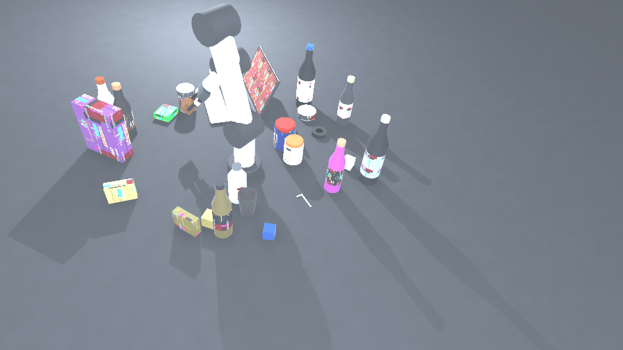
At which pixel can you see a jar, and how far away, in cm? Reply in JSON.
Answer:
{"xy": [283, 131], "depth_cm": 154.1}

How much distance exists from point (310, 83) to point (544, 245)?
111.4 cm

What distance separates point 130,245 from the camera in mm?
1225

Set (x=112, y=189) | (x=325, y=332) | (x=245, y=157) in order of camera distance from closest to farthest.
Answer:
(x=325, y=332), (x=112, y=189), (x=245, y=157)

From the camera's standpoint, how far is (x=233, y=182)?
1.317 metres

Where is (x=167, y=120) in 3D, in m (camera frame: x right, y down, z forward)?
(-0.606, -0.229, 1.657)

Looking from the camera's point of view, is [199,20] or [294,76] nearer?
[199,20]

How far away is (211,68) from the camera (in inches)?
55.01

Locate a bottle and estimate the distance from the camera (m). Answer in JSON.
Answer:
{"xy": [222, 211], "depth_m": 1.186}

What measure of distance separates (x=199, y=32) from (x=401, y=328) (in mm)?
1047

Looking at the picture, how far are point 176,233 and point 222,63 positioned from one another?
1.838 ft

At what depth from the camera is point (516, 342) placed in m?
1.139

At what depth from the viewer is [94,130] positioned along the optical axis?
140.9 centimetres

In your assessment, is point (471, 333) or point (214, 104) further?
point (214, 104)

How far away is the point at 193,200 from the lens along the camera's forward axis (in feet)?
4.527

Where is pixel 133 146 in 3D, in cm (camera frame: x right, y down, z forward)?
(-69.2, -11.2, 153.8)

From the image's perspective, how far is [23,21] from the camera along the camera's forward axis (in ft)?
6.958

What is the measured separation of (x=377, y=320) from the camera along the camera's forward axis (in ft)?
3.740

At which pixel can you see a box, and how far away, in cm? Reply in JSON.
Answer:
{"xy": [103, 127], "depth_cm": 137.1}

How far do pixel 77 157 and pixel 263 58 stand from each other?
33.90 inches
